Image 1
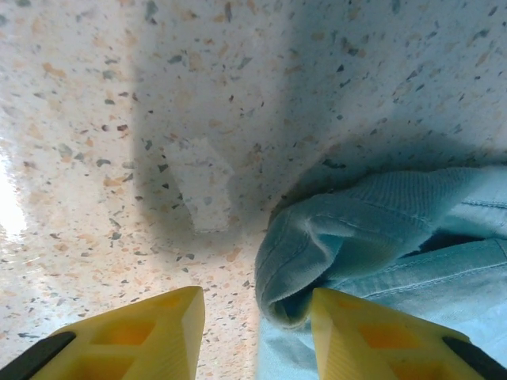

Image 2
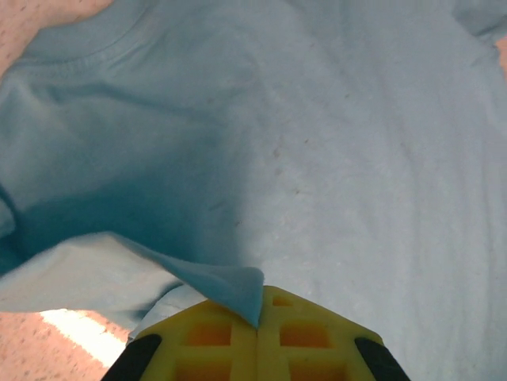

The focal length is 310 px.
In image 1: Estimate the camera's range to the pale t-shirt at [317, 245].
As far as I can tell, the pale t-shirt at [317, 245] is 8.3cm from the camera.
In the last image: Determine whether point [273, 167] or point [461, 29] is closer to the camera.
Comparing point [273, 167] and point [461, 29], the smaller distance from the camera belongs to point [273, 167].
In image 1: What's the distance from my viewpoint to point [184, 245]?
The depth at point [184, 245] is 9.7cm.
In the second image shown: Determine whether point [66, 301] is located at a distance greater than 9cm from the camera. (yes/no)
yes
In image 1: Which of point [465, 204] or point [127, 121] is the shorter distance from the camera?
Of point [465, 204] and point [127, 121], the shallower in depth is point [127, 121].
